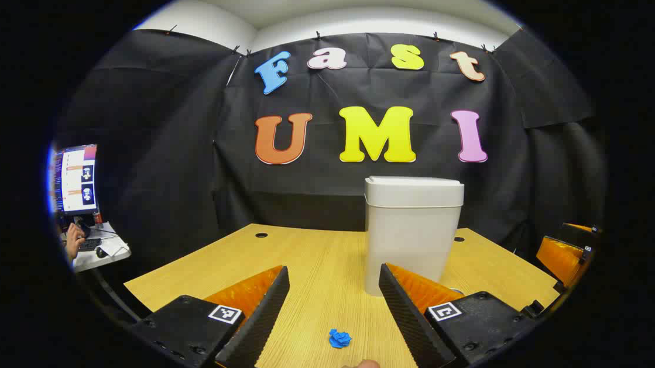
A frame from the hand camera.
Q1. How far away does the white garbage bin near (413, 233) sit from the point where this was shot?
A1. 28.2 cm.

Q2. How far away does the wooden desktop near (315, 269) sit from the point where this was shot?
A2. 44.0 cm.

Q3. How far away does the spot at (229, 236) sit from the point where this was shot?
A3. 63.9 cm.

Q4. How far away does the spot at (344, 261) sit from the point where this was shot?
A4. 48.6 cm.

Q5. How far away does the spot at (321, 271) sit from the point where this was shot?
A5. 42.8 cm.

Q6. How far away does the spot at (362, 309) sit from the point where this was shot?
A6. 27.3 cm.

